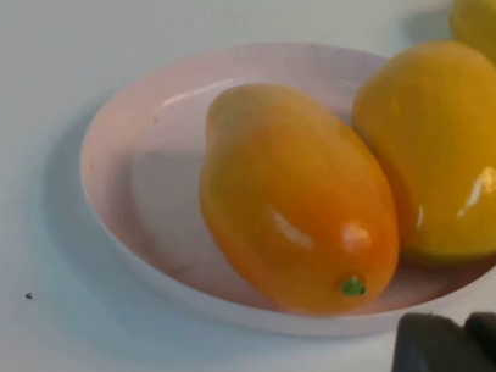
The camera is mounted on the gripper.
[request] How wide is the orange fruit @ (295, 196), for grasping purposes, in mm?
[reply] 65
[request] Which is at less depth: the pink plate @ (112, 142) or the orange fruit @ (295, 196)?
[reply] orange fruit
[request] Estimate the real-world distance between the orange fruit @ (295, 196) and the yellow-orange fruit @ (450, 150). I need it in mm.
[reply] 67
